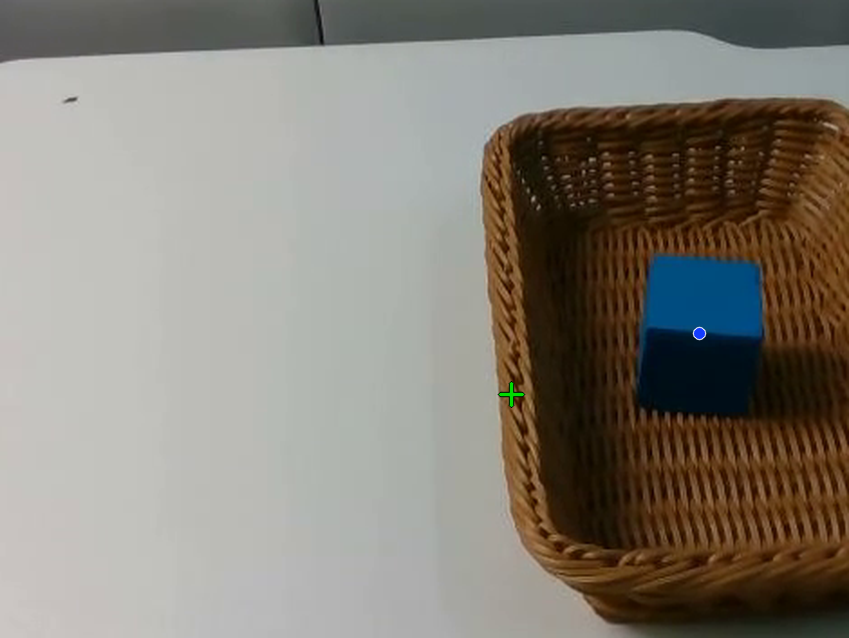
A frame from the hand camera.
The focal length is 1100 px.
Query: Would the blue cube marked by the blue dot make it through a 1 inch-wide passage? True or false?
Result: false
